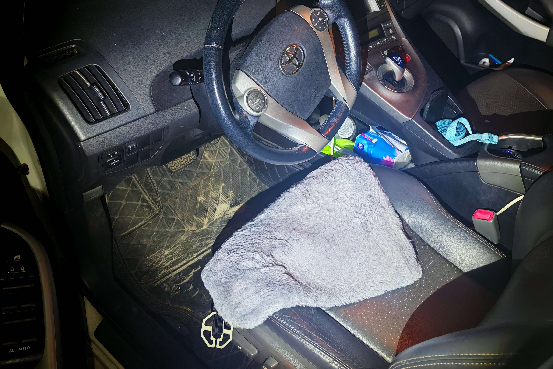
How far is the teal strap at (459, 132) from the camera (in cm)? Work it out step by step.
Endpoints: (435, 123), (497, 141)
Actual span ≈ 14.5 cm
Span in the image = √((497 - 435)² + (141 - 123)²) = 65 px
Focal length ≈ 490 px
Depth = focal length · actual span / span in the image = 490 · 14.5 / 65 = 109.3 cm
